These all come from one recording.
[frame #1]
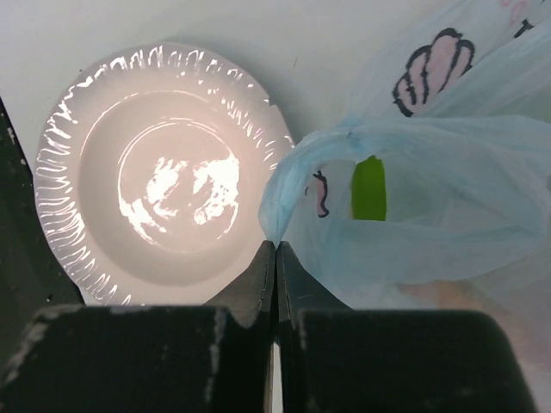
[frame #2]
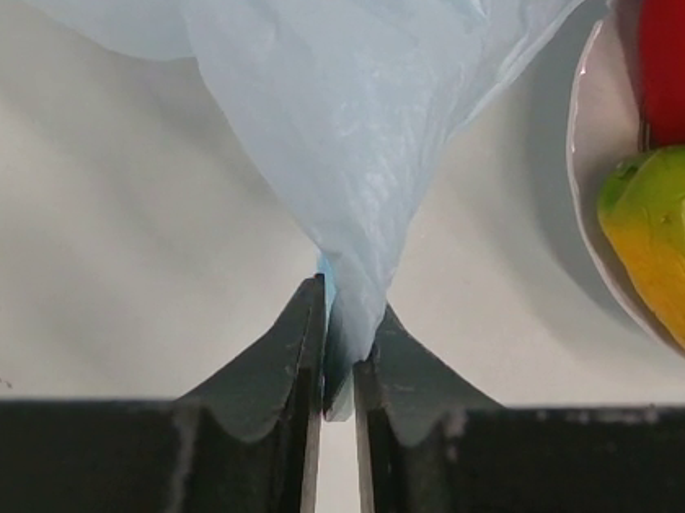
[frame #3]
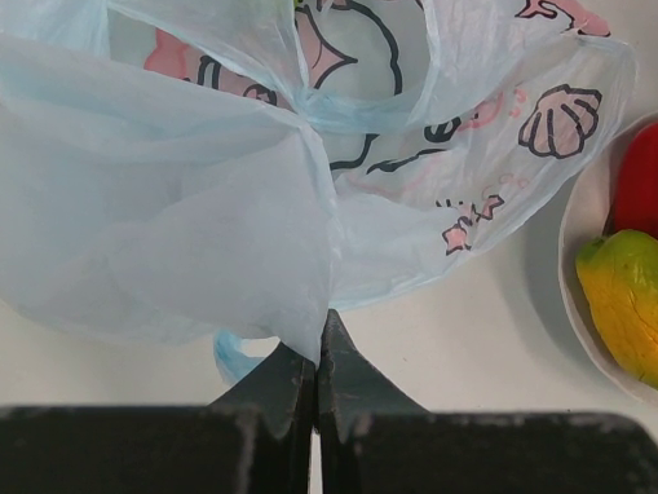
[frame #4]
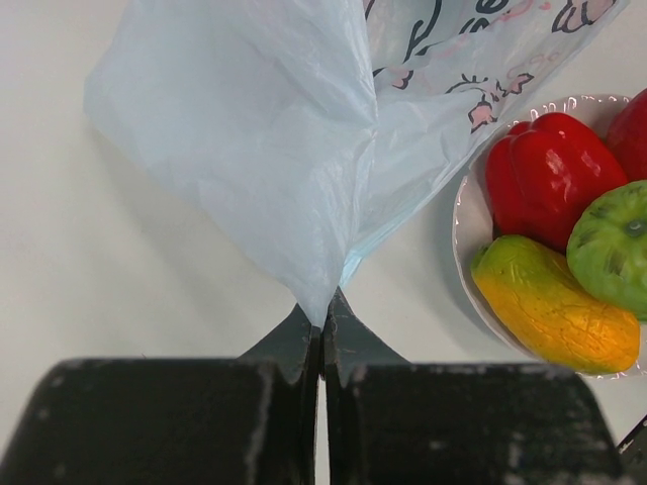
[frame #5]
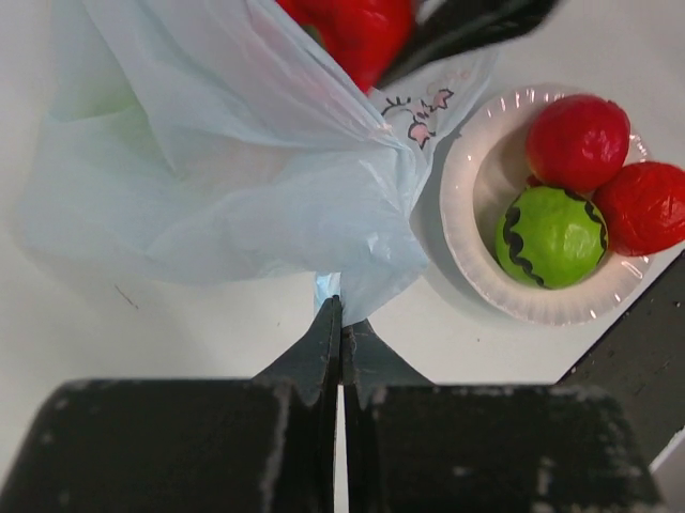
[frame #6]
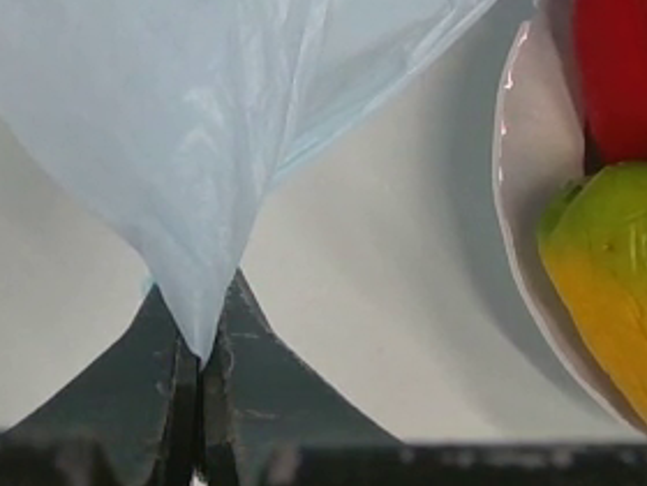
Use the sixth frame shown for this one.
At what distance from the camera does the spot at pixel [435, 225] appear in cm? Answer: About 32.8 cm
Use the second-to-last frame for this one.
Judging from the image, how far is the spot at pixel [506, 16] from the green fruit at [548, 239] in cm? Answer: About 18.7 cm
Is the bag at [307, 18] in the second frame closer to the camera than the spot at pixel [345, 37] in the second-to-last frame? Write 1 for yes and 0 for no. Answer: 1
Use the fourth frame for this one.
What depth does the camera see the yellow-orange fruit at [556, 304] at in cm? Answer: About 23.6 cm
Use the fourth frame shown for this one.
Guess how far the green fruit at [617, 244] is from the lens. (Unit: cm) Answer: About 19.7 cm
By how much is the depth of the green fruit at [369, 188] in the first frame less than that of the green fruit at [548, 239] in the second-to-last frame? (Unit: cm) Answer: 4.5 cm
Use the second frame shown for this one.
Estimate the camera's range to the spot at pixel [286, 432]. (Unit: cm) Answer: About 6.8 cm
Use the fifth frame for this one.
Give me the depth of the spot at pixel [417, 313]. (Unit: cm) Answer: About 37.0 cm
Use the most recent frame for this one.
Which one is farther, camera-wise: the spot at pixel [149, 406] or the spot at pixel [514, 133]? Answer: The spot at pixel [514, 133]
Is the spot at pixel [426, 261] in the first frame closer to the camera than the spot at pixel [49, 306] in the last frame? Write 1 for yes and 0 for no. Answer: 1
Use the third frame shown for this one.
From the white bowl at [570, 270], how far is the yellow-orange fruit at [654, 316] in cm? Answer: About 5.8 cm
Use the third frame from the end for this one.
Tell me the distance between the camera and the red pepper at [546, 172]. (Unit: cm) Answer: About 24.4 cm
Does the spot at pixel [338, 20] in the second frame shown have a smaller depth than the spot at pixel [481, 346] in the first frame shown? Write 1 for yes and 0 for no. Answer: 0
